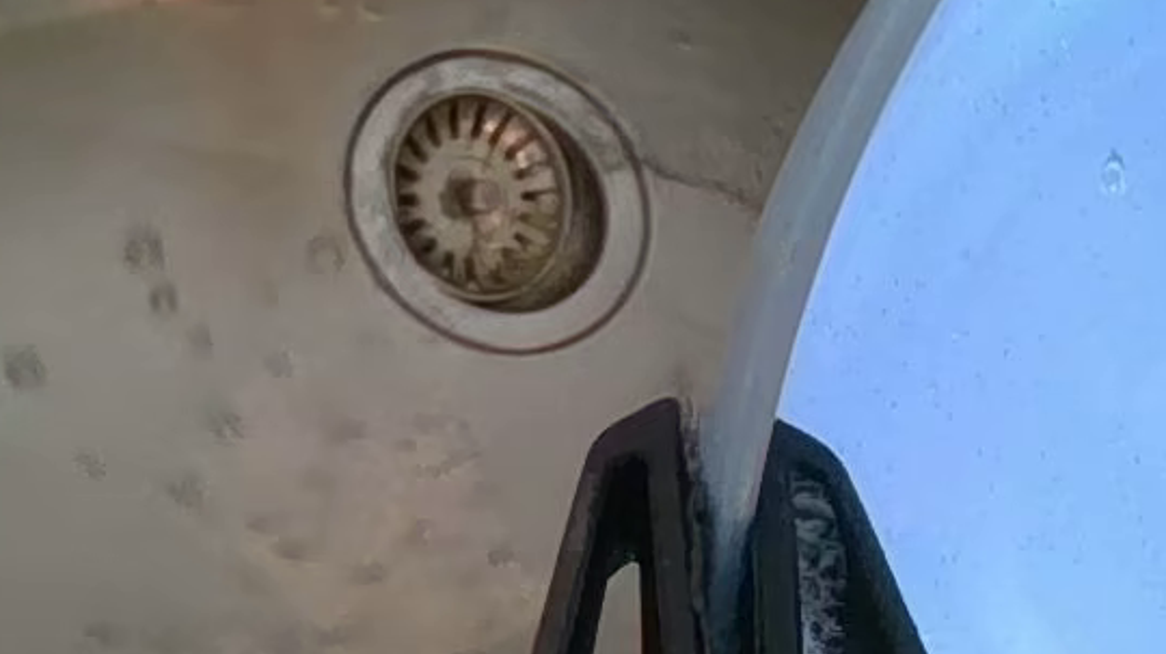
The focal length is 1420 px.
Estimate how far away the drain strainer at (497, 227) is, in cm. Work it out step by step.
Physical span ≈ 11.7 cm
Edge pixels: (497, 55), (497, 350)
Span in the image = 350 − 55 = 295 px
Depth = focal length × physical span / span in the image = 1420 × 11.7 / 295 = 56.3 cm
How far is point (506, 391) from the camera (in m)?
0.52
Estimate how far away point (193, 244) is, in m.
0.48
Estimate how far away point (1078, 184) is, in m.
0.16
